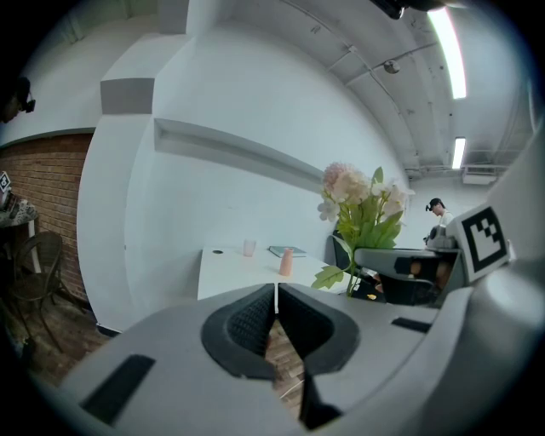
### Give the depth of the vase at (285, 262) relative to the camera. Round it.
58 cm.

### Give the depth of the flowers at (362, 192) relative to the camera. Round it.
13 cm.

### Give the depth of the surface at (209, 180) relative to the camera. Round it.
75 cm.

### Give the depth of the surface at (367, 215) relative to the camera. Round it.
15 cm.

### Give the depth of the surface at (238, 132) relative to the camera. Round it.
65 cm.

### Give the depth of the surface at (192, 243) relative to the camera. Round it.
74 cm.

### Identify the one closer to the camera: the surface at (186, 215) or the surface at (295, 130).
The surface at (186, 215).

### Give the depth of the surface at (250, 192) relative to the camera. Round it.
88 cm.

